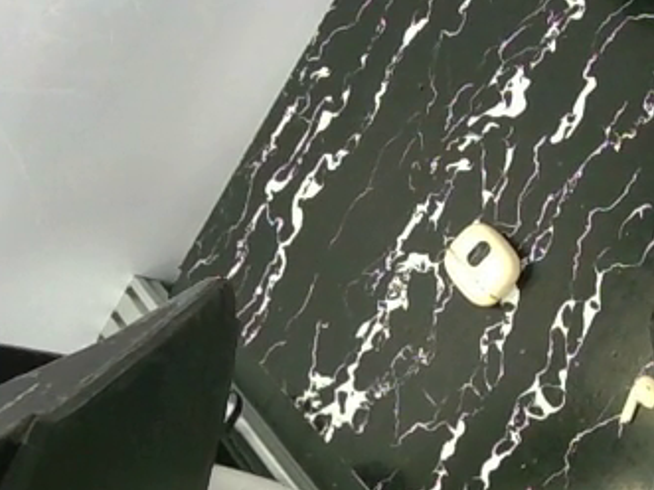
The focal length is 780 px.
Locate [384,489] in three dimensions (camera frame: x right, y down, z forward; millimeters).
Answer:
(41, 169, 548)

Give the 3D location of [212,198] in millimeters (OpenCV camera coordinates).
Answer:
(-109, -46, 774)

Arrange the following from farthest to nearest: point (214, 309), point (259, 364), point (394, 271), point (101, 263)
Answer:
point (101, 263) → point (259, 364) → point (394, 271) → point (214, 309)

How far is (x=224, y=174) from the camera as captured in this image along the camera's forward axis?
2.505ft

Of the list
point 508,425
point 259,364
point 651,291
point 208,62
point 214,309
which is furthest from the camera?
point 208,62

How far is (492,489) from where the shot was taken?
19.30 inches

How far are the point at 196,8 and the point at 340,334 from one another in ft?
1.032

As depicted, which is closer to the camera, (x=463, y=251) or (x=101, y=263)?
(x=463, y=251)

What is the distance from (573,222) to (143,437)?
42.3 cm

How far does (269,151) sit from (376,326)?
21.6 centimetres

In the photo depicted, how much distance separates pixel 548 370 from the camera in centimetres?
48.0

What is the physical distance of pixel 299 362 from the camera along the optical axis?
2.072 ft

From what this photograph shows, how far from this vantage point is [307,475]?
600 millimetres

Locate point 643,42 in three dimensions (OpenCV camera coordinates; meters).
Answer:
(0.208, -0.134, 0.481)

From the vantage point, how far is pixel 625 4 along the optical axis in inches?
19.55

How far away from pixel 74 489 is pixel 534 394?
427mm

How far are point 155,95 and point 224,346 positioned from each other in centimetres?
60.5

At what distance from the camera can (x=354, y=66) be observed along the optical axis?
66.6cm

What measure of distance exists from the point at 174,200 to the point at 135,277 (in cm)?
9.1

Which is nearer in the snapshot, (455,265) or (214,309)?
(214,309)

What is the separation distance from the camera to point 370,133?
2.082ft

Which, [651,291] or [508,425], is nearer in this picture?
[651,291]

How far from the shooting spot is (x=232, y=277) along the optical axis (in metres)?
0.710
